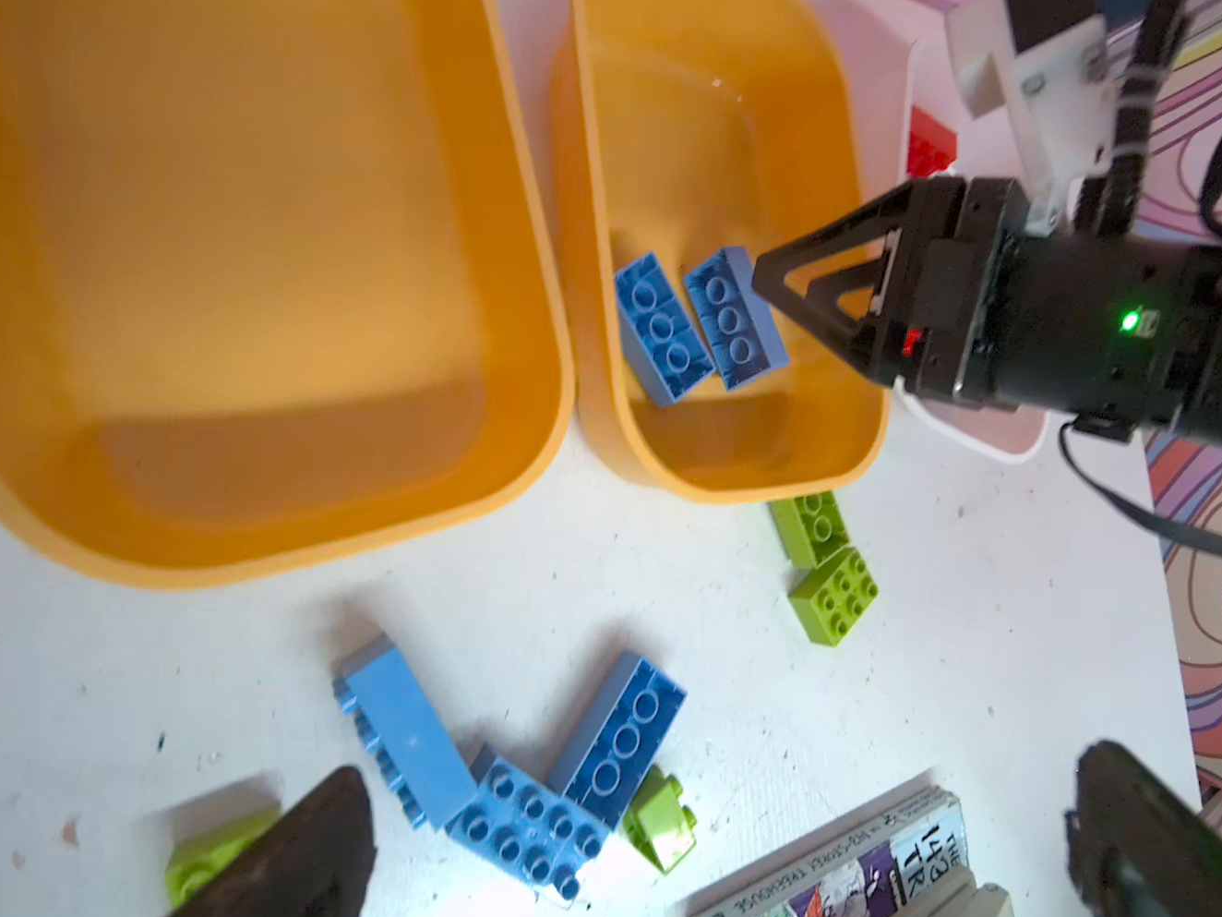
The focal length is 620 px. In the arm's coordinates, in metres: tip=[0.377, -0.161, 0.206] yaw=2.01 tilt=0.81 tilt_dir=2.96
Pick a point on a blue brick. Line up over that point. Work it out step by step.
Blue brick: at (400, 727)
Spot straight below the gripper: (419, 658)
Offset right in the picture: about -0.011 m
Offset up in the picture: about -0.018 m
Picture right, in the arm's axes = (cos(yaw), sin(yaw)) = (cos(2.01), sin(2.01)) = (-0.425, 0.905)
Picture up, in the arm's axes = (-sin(yaw), cos(yaw)) = (-0.905, -0.425)
Move = offset right * picture right + offset up * picture up = -0.011 * (-0.425, 0.905) + (-0.018) * (-0.905, -0.425) = (0.021, -0.002) m
New position = tip + move = (0.377, -0.161) + (0.021, -0.002) = (0.398, -0.163) m
Distance to move = sqrt(0.021^2 + (-0.002)^2) = 0.021 m
Lined up before moving (within 0.02 m)? 0.021 >= 0.02, so no
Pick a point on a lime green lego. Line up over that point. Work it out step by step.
Lime green lego: at (836, 592)
Spot straight below the gripper: (419, 658)
Offset right in the picture: about 0.220 m
Offset up in the picture: about 0.021 m
Picture right, in the arm's axes = (cos(yaw), sin(yaw)) = (cos(2.01), sin(2.01)) = (-0.425, 0.905)
Picture up, in the arm's axes = (-sin(yaw), cos(yaw)) = (-0.905, -0.425)
Move = offset right * picture right + offset up * picture up = 0.220 * (-0.425, 0.905) + 0.021 * (-0.905, -0.425) = (-0.113, 0.190) m
New position = tip + move = (0.377, -0.161) + (-0.113, 0.190) = (0.264, 0.029) m
Distance to move = sqrt((-0.113)^2 + 0.190^2) = 0.221 m
Lined up before moving (within 0.02 m)? 0.221 >= 0.02, so no
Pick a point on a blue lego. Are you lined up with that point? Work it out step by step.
Blue lego: at (664, 350)
Spot straight below the gripper: (419, 658)
Offset right in the picture: about 0.099 m
Offset up in the picture: about 0.133 m
Picture right, in the arm's axes = (cos(yaw), sin(yaw)) = (cos(2.01), sin(2.01)) = (-0.425, 0.905)
Picture up, in the arm's axes = (-sin(yaw), cos(yaw)) = (-0.905, -0.425)
Move = offset right * picture right + offset up * picture up = 0.099 * (-0.425, 0.905) + 0.133 * (-0.905, -0.425) = (-0.162, 0.033) m
New position = tip + move = (0.377, -0.161) + (-0.162, 0.033) = (0.215, -0.128) m
Distance to move = sqrt((-0.162)^2 + 0.033^2) = 0.165 m
Lined up (within 0.02 m)? 0.165 >= 0.02, so no
